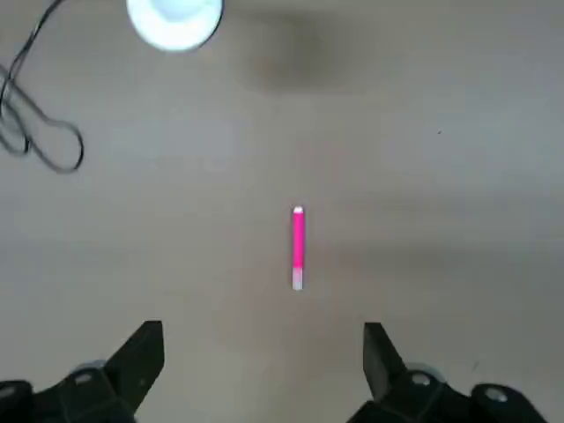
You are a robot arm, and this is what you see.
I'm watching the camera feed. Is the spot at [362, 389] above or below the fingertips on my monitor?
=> Below.
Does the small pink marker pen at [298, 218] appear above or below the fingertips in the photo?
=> Above.
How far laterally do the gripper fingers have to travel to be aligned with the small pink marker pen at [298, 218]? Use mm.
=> Right: 25mm.
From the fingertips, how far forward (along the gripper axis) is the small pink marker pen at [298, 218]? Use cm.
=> 38.6cm.
